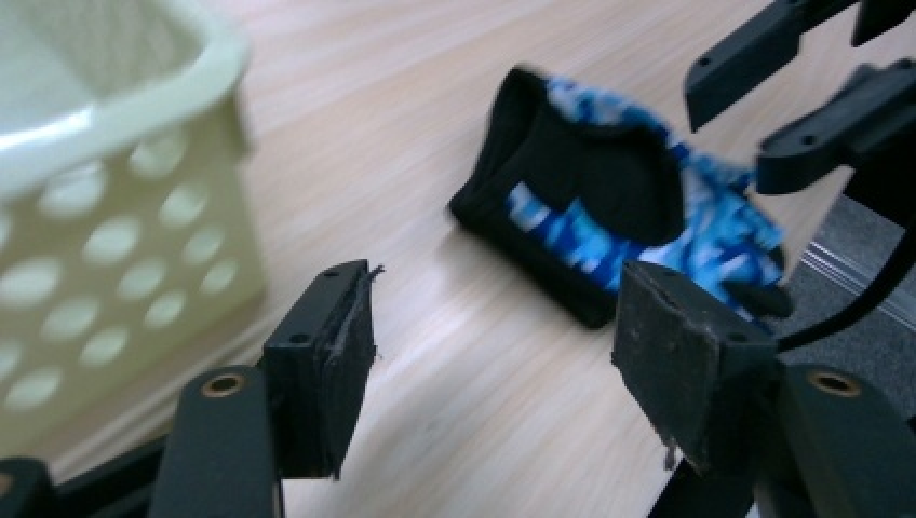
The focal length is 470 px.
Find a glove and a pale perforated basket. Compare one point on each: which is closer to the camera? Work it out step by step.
Glove: pixel (590, 195), depth: about 16.3 cm
Pale perforated basket: pixel (132, 264), depth: about 10.1 cm
Compare the depths: 10.1 < 16.3
Answer: pale perforated basket
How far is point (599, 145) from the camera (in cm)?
17.3
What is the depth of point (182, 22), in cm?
9.2
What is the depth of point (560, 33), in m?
0.275
